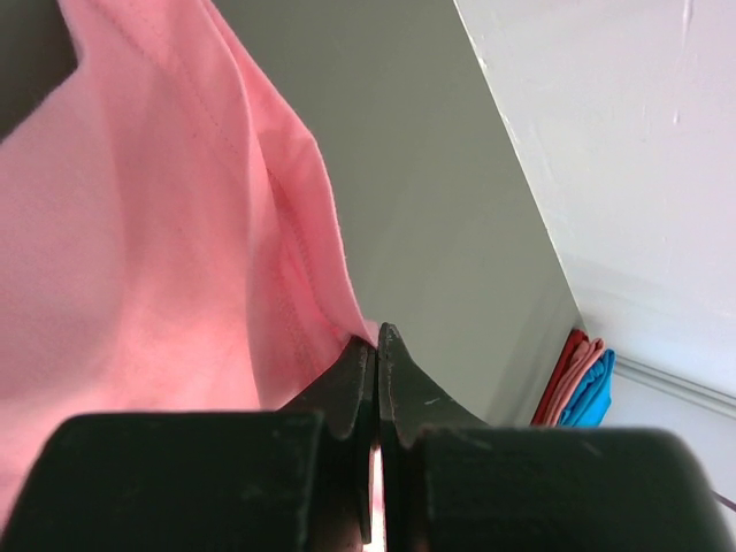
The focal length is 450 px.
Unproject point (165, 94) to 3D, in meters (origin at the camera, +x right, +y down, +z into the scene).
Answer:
(-0.057, -0.049, 0.120)

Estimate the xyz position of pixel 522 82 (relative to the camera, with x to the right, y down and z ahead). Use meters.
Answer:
(0.085, -0.111, 0.255)

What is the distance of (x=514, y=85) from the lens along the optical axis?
10.26 inches

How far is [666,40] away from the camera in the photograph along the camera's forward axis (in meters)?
0.19

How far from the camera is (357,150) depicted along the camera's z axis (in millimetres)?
195

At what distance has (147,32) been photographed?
0.372 feet

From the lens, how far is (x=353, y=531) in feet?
0.23

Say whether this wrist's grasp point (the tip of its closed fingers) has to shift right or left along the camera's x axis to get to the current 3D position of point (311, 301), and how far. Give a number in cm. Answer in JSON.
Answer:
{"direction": "left", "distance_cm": 2.1}

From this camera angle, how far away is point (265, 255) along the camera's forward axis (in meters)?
0.15

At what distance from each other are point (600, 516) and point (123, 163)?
12.9 centimetres

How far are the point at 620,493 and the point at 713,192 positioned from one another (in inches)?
12.31

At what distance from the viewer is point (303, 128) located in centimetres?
14.0

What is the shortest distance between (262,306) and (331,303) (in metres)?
0.03

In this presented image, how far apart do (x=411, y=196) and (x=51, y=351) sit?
0.17 m

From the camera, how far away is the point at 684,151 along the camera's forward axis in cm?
24.8

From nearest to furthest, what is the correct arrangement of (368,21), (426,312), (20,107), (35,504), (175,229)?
(35,504), (20,107), (175,229), (368,21), (426,312)

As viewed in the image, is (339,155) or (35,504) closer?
(35,504)

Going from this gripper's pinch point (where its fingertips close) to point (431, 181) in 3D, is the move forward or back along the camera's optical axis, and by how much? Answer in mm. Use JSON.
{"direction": "forward", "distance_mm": 98}

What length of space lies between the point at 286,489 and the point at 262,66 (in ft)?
0.48

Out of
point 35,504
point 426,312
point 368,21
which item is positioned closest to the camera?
point 35,504

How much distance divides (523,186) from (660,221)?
10.1cm

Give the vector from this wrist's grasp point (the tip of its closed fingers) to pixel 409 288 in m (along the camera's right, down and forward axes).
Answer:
(0.020, -0.013, 0.114)

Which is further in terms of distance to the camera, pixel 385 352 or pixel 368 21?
pixel 368 21

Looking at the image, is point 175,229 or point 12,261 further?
point 175,229

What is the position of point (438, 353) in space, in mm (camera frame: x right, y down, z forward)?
(46, 55, 319)

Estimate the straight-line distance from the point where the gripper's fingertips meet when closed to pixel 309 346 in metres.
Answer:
0.02

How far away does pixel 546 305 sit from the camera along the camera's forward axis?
0.51 meters
